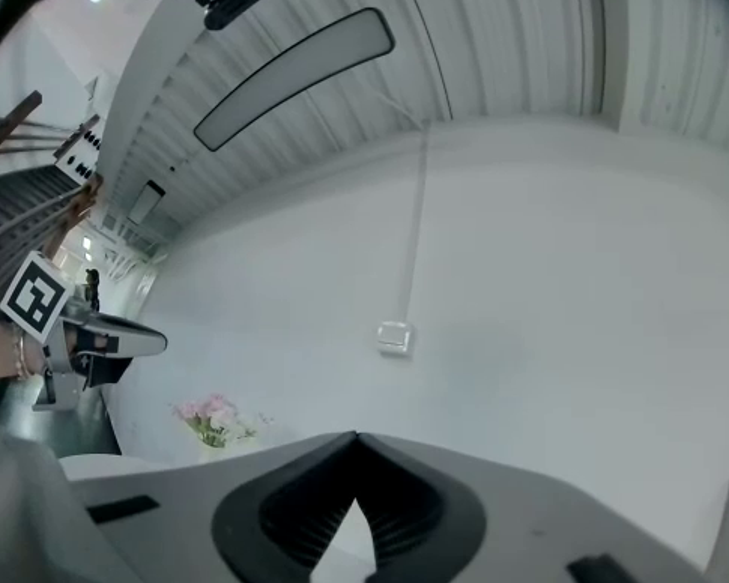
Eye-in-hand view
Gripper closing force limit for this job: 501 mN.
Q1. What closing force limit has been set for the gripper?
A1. The gripper's closing force limit is 501 mN.

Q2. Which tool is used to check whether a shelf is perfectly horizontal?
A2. A spirit level

Q3. Give the depth of the flowers at (x=215, y=421) relative to the camera. Measure in centimeters. Digits only.
A3. 40.5

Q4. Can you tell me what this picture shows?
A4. A wide-angle view past a gripper's grey and black jaws shows a white wall with a small box mounted on it, pink and white flowers, and another handheld device with a black-and-white square marker at the left.

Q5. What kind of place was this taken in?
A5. It is an indoor space with plain white walls and a ridged, pale ceiling.

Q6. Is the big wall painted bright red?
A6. No, the wall is white.

